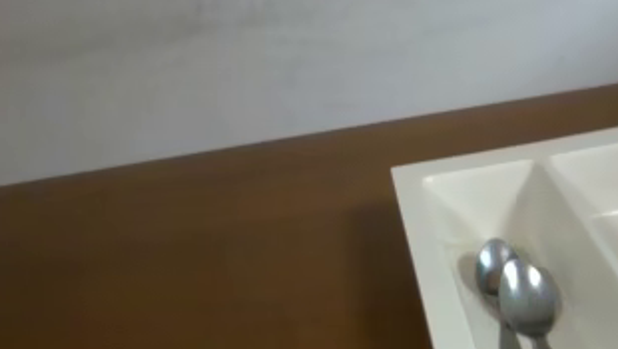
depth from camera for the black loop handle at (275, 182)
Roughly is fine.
No black loop handle in view, so I can't say.

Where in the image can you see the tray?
(455, 302)

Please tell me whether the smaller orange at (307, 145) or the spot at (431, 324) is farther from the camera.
The camera can't see the smaller orange from here.

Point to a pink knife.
I can't tell, because I don't see any pink knife.

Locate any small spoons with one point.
(527, 296)

